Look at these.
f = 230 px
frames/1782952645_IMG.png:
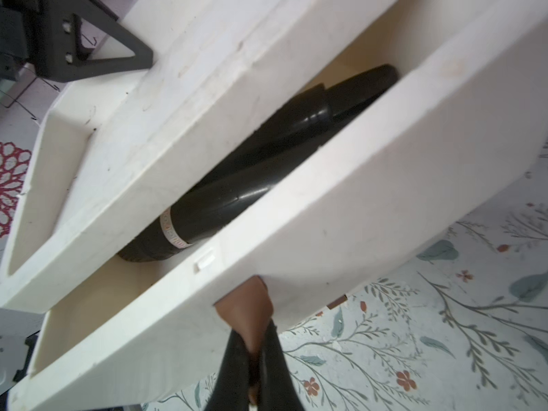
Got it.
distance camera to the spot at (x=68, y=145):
0.20 m
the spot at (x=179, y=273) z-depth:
0.08 m
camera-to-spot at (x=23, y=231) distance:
0.14 m
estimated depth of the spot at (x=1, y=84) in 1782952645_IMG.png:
0.41 m
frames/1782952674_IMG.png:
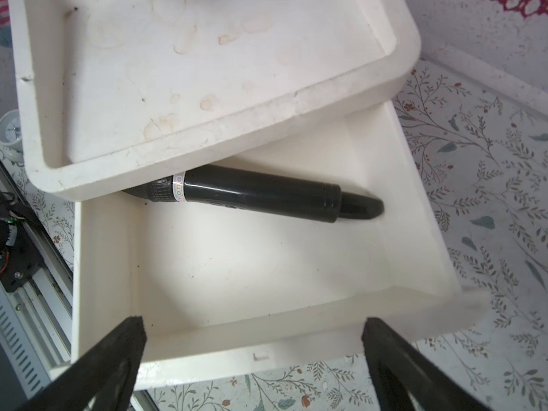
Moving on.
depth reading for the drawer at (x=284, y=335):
0.15 m
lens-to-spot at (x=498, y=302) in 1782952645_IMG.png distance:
0.21 m
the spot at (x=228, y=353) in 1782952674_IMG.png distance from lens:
0.14 m
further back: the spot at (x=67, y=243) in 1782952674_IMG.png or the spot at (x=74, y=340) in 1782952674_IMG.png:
the spot at (x=67, y=243) in 1782952674_IMG.png
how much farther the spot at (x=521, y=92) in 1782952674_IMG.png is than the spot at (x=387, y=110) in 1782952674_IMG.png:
0.26 m
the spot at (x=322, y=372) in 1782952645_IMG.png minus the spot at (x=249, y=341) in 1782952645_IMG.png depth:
0.17 m
